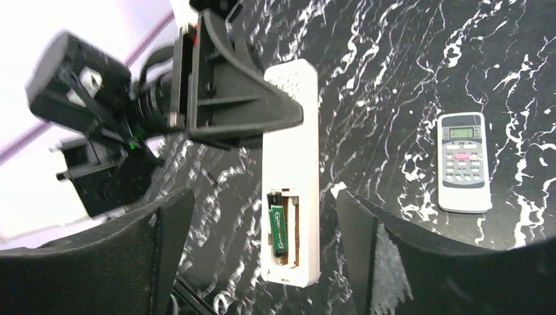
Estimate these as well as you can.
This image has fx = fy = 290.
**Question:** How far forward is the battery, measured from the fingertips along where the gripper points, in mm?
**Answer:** 9 millimeters.

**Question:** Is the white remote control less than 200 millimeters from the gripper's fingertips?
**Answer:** No.

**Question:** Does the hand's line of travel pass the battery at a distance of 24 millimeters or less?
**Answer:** No.

